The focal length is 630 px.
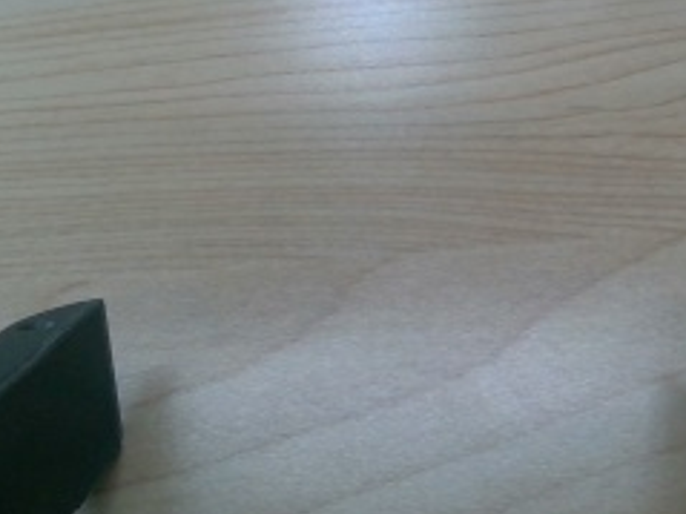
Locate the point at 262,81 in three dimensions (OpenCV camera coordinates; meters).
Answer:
(-0.016, -0.036, 0.132)

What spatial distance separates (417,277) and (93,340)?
0.05 metres

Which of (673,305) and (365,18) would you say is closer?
(673,305)

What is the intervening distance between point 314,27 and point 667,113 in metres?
0.08

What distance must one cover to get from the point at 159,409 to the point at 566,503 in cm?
6.4

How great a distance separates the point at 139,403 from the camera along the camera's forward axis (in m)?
0.10

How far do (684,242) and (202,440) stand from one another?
3.53 inches

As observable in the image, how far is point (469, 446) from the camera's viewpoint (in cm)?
9.4

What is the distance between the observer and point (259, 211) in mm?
116

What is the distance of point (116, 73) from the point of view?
13.4cm

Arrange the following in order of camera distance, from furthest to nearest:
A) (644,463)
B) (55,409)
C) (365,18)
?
(365,18) → (644,463) → (55,409)

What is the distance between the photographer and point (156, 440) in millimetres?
96

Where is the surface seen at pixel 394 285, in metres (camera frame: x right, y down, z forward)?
(0.009, 0.005, 0.107)

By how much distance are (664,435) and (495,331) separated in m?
0.03

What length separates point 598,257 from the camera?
0.357ft

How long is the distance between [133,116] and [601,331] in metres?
0.10

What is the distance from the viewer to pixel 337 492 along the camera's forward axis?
9.1cm

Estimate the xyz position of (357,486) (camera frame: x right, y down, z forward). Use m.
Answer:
(0.002, 0.034, 0.091)

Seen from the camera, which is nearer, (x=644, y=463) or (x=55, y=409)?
(x=55, y=409)

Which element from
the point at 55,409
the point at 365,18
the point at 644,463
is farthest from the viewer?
the point at 365,18

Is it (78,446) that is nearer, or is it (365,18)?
(78,446)

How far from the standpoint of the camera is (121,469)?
0.308ft

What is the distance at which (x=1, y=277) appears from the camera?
0.11 m
